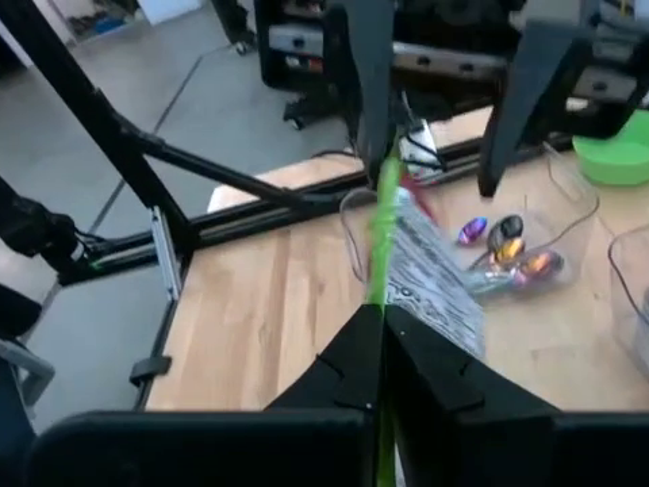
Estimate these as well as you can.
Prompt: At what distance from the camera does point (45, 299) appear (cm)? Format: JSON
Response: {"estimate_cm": 229.8}

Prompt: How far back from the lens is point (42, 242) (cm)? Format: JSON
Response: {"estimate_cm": 75.5}

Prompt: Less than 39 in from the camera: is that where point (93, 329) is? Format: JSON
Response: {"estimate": false}

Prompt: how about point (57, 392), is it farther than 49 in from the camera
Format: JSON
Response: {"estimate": true}

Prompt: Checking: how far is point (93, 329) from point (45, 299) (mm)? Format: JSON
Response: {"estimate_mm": 444}

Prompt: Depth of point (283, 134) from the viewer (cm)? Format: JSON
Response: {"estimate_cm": 281.0}

